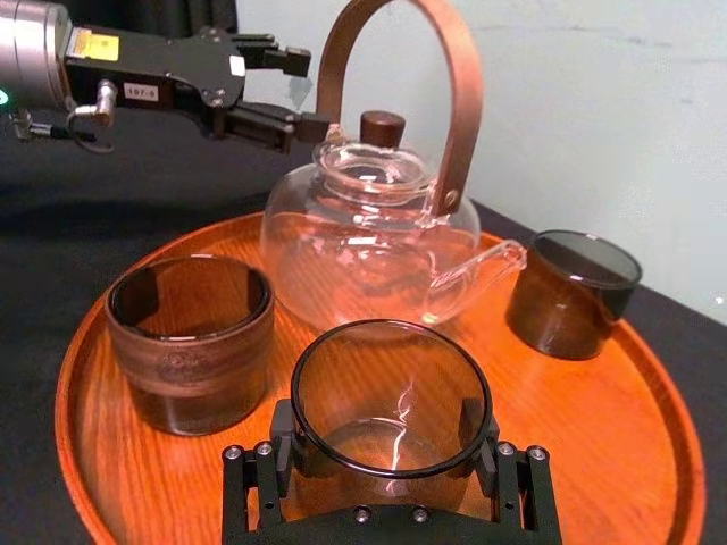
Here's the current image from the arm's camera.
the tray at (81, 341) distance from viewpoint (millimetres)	228
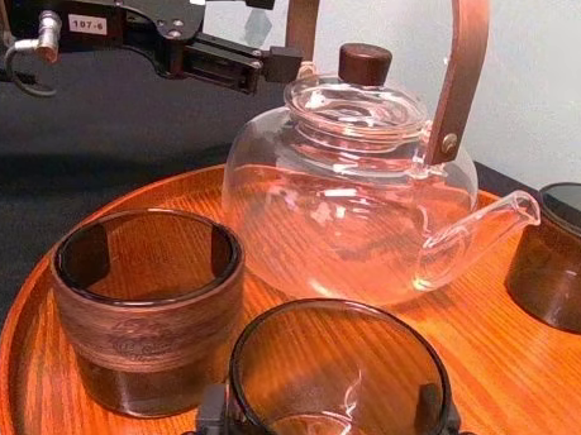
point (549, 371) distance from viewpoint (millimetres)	234
